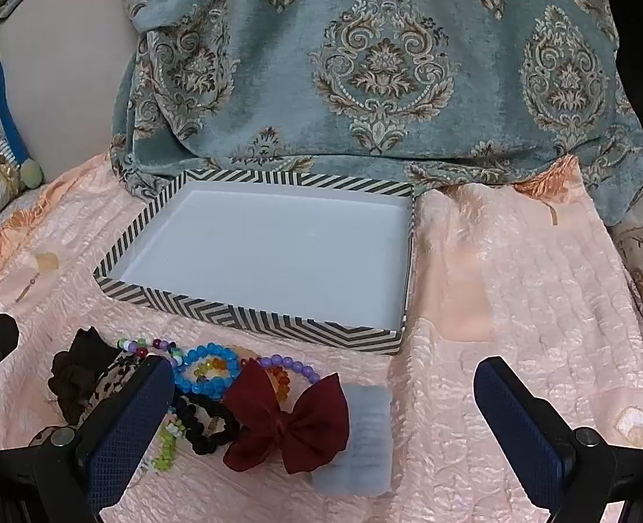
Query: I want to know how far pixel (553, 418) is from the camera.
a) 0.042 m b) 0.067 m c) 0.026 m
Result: b
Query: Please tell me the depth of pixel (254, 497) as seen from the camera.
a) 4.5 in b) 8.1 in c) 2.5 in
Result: b
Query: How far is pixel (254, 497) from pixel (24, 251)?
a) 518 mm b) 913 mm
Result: a
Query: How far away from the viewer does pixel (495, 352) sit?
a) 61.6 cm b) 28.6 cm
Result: b
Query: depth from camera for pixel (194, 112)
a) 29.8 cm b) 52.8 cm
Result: b
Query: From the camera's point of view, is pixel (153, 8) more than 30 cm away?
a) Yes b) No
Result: a
